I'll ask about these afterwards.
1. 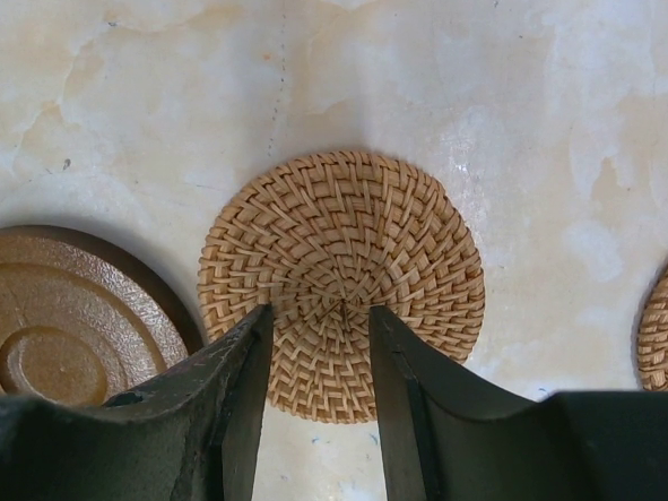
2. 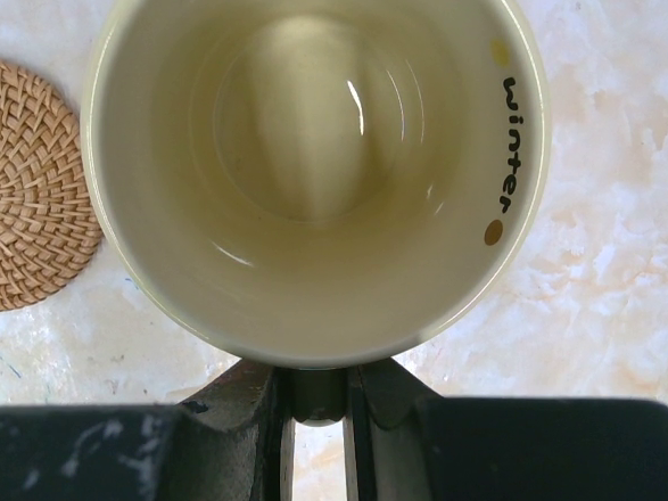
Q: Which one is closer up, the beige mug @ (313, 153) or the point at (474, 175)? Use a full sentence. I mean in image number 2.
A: Comparing the beige mug @ (313, 153) and the point at (474, 175), the smaller distance from the camera belongs to the point at (474, 175).
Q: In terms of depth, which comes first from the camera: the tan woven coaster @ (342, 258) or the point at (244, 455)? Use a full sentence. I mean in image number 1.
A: Between the point at (244, 455) and the tan woven coaster @ (342, 258), the nearer to the camera turns out to be the point at (244, 455).
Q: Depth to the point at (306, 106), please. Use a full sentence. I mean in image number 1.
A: The distance between the lens and the point at (306, 106) is 13.6 cm.
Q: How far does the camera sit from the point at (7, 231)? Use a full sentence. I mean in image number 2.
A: As far as I can tell, the point at (7, 231) is 17.5 cm from the camera.
